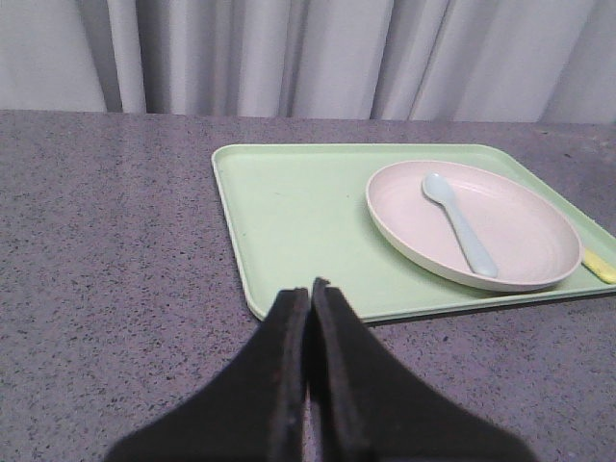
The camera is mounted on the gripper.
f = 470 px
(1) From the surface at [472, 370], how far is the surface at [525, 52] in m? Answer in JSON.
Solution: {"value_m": 0.548}
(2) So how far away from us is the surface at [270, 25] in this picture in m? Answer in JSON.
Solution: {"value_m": 0.578}
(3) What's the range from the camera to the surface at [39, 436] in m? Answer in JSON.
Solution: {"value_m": 0.250}
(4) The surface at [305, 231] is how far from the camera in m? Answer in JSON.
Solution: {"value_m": 0.433}
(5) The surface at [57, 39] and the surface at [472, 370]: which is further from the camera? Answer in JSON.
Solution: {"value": "surface at [57, 39]"}
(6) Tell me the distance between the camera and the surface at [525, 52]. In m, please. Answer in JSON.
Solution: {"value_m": 0.704}
